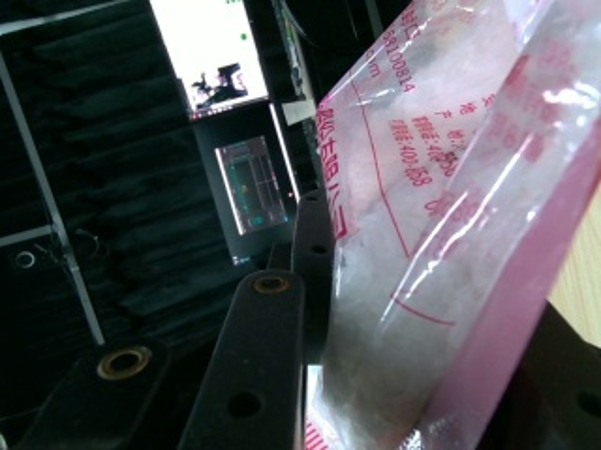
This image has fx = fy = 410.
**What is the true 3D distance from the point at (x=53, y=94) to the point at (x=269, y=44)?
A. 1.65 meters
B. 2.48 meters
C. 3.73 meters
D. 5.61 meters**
A

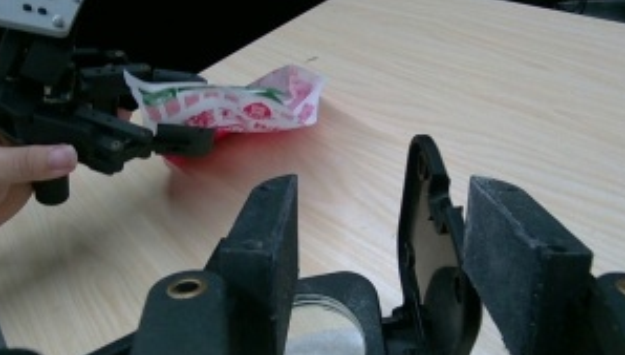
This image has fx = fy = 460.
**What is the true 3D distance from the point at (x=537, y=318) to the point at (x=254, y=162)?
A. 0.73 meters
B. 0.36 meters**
B

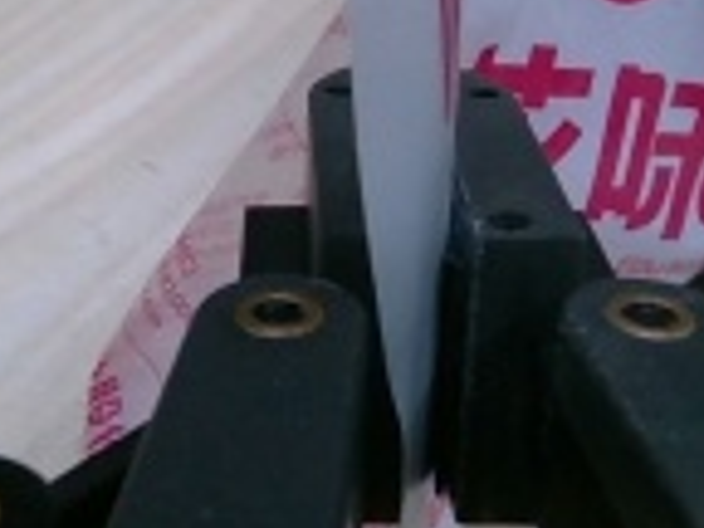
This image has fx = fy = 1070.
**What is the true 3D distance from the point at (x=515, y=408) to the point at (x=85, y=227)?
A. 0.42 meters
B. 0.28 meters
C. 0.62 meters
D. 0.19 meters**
D

